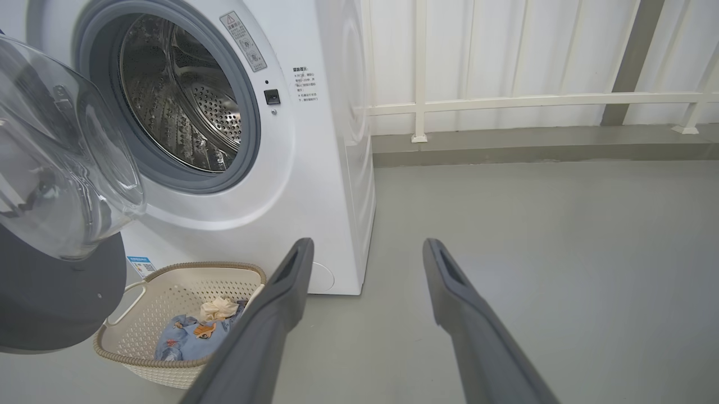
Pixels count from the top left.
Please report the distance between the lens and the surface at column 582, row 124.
122.5 centimetres
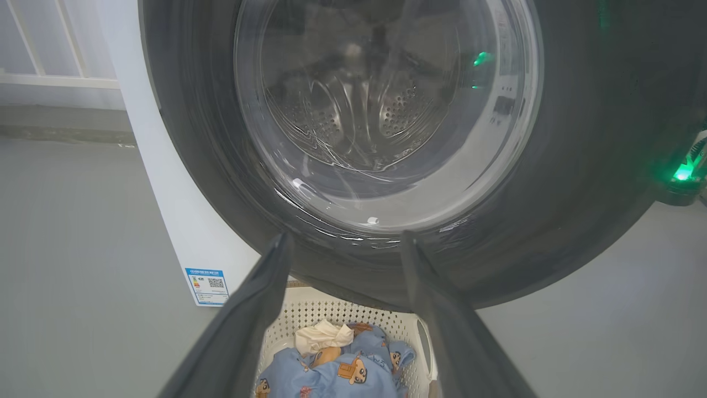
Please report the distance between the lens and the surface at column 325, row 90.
37.6 centimetres
